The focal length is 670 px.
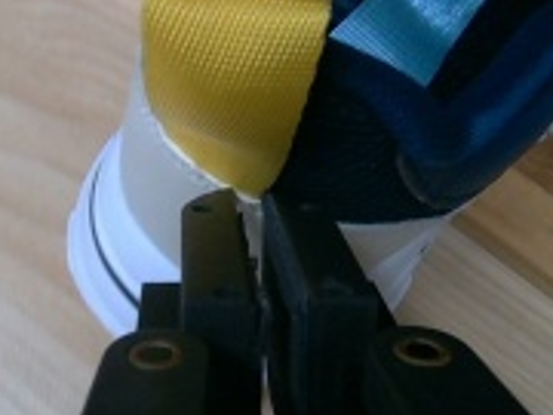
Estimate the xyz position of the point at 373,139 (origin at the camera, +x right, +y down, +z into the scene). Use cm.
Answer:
(1.3, -0.9, 9.5)

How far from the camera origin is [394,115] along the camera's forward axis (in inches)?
3.98

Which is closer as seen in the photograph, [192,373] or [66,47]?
[192,373]

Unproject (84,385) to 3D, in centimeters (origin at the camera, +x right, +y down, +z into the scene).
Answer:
(-4.9, 4.5, 16.5)

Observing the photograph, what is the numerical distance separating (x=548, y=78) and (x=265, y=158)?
3.8 centimetres

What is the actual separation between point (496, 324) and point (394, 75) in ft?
0.346

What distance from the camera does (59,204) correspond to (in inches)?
7.17

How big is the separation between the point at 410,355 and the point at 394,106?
1.62 inches

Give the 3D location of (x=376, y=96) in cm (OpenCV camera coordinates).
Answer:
(1.5, -1.7, 10.2)

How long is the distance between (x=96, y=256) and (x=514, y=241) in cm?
11.3

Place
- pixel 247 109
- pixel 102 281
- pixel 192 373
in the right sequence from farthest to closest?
pixel 102 281 → pixel 247 109 → pixel 192 373

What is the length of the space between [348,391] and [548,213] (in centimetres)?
13.8

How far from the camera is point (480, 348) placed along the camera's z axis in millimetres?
182

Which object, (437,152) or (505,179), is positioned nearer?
(437,152)

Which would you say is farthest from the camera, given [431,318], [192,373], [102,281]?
[431,318]

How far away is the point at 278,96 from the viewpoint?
89 millimetres

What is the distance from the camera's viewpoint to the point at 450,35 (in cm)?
9.6

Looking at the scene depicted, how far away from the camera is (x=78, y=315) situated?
172 mm

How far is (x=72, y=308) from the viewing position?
6.77 inches

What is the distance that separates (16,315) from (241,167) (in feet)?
0.329

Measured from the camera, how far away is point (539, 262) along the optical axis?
19.0 centimetres

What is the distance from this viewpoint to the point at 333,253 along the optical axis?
8.5 centimetres
